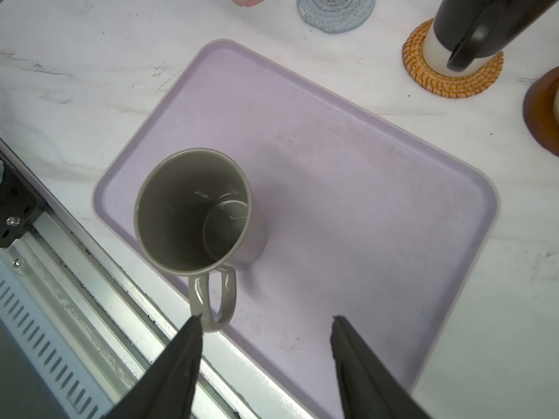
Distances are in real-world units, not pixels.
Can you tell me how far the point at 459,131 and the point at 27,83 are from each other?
0.598m

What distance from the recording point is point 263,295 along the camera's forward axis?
24.9cm

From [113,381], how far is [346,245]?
0.277 m

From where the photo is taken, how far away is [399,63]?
0.970 feet

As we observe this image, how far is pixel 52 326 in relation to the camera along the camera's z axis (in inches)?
10.04

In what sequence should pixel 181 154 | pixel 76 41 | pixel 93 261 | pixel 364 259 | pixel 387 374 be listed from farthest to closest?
pixel 76 41 → pixel 93 261 → pixel 364 259 → pixel 181 154 → pixel 387 374

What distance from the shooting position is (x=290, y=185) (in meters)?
0.270

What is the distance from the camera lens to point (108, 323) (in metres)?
0.256

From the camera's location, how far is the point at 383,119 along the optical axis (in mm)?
269

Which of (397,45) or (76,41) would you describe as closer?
(397,45)

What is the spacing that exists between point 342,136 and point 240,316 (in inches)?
8.61

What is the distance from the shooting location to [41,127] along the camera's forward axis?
311 millimetres

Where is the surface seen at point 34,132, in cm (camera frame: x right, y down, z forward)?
(-34.9, -10.2, 31.0)

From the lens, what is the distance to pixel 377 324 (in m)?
0.237

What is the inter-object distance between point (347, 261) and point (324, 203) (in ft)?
0.203

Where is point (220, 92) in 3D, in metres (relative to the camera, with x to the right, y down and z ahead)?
(-0.078, -0.143, 0.299)

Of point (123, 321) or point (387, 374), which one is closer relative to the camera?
point (387, 374)

